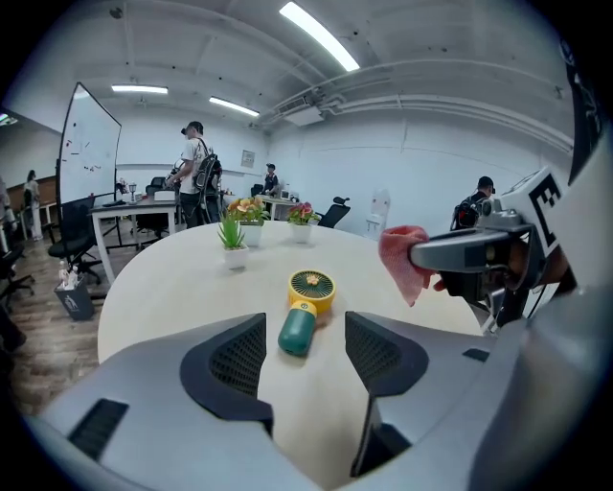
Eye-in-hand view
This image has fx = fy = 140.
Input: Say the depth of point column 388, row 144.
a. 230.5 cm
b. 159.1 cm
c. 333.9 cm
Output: a.
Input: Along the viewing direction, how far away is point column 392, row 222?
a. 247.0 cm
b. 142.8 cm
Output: a.
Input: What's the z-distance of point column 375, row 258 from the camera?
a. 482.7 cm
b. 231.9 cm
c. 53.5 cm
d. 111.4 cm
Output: c.
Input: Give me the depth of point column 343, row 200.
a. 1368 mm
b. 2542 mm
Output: b.
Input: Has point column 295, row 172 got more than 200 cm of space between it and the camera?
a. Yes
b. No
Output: a.
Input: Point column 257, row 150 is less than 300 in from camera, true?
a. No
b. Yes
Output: b.
